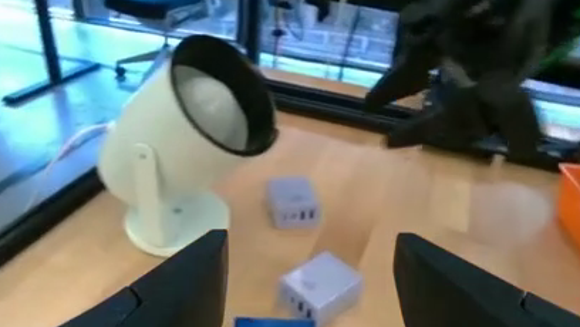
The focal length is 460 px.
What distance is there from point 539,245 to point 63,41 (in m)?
3.759

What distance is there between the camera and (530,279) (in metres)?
0.438

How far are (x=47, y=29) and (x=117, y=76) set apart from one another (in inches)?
20.34

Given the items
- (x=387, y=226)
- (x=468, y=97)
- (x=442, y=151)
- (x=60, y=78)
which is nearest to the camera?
(x=468, y=97)

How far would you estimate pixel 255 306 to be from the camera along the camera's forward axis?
0.381m

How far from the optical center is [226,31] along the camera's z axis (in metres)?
3.344

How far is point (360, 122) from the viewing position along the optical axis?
0.692 meters

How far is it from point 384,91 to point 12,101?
2775 millimetres

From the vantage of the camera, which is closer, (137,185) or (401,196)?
(137,185)

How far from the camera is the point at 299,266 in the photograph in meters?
0.427

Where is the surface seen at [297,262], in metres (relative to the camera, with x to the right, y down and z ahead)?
(0.007, 0.093, 0.431)

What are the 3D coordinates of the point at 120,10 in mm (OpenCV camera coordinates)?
(-971, -871, 2583)

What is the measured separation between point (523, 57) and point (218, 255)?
1.132ft

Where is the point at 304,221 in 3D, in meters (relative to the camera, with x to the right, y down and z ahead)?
(0.015, 0.060, 0.477)

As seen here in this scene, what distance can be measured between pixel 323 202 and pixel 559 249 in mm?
246

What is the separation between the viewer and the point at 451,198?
1.798ft

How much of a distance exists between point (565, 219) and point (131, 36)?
3752mm

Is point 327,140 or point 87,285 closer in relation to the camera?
point 87,285

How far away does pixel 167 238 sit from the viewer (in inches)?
16.59

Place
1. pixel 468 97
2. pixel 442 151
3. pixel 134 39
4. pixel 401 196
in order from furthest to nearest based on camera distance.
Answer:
pixel 134 39 → pixel 442 151 → pixel 401 196 → pixel 468 97

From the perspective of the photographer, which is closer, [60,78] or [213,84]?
[213,84]

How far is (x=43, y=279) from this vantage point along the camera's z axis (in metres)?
0.384

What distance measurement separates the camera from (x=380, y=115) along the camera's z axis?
705 millimetres
